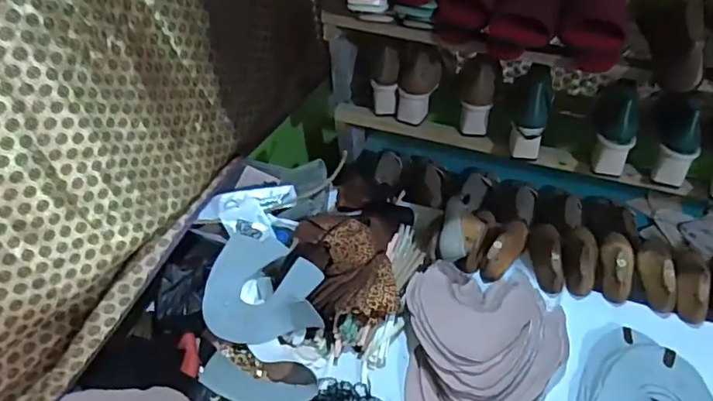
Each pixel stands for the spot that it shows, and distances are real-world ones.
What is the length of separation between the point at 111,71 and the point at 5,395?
0.462 metres

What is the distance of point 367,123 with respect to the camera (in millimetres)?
1070

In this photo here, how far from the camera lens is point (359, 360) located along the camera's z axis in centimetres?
77.6

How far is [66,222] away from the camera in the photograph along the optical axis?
0.697 m

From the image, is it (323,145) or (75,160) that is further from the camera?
(323,145)

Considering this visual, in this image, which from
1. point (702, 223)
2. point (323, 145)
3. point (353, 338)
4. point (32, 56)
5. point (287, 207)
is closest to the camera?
point (32, 56)

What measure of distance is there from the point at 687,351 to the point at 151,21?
89.5cm

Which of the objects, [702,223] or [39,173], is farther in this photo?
[702,223]

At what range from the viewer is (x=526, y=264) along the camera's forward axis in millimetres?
883

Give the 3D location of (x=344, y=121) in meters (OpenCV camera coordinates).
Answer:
(-0.024, -0.157, 1.057)

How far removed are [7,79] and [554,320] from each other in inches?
30.08

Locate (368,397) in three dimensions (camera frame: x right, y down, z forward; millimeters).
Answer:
(17, 275, 736)

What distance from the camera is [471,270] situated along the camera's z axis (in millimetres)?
865

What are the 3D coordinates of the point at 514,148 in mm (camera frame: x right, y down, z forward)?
(269, -89, 895)

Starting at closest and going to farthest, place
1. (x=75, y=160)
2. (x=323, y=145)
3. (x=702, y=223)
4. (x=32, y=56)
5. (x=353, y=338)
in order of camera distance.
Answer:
1. (x=32, y=56)
2. (x=75, y=160)
3. (x=353, y=338)
4. (x=702, y=223)
5. (x=323, y=145)

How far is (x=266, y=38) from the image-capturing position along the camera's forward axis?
106.9 cm

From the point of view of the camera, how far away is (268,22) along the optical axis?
41.81 inches

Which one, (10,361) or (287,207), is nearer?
(10,361)

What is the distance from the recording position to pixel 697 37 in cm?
67.8

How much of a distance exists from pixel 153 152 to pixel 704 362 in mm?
850

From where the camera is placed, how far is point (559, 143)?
4.018 ft

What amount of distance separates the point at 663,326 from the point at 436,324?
0.341m

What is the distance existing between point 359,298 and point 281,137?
634mm
